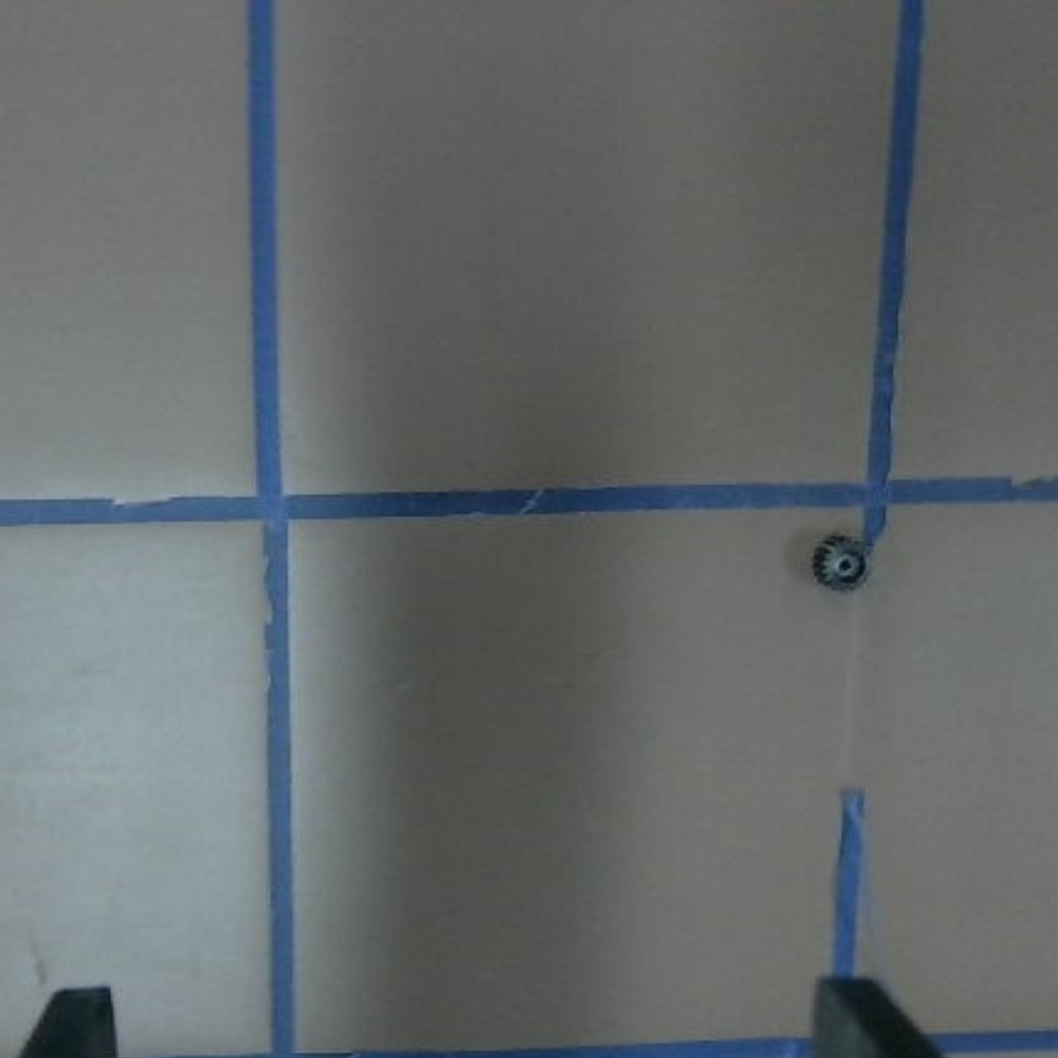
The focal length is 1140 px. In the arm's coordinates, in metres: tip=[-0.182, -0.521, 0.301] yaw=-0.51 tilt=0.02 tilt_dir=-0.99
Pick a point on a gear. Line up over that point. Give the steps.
Gear: pixel (840, 564)
Where the gripper would land: (388, 643)
Offset right in the image ≈ 0.181 m
Offset up in the image ≈ 0.028 m
Image right, in the arm's axes = (cos(yaw), sin(yaw)) = (cos(-0.51), sin(-0.51)) = (0.873, -0.488)
Image up, in the arm's axes = (-sin(yaw), cos(yaw)) = (0.488, 0.873)
Move = offset right × image right + offset up × image up = 0.181 × (0.873, -0.488) + 0.028 × (0.488, 0.873) = (0.172, -0.064) m
Goal = tip + move = (-0.182, -0.521) + (0.172, -0.064) = (-0.010, -0.585) m
Distance to move = √(0.172² + (-0.064)²) = 0.184 m
Already lined up (within 0.02 m)? 0.184 ≥ 0.02, so no
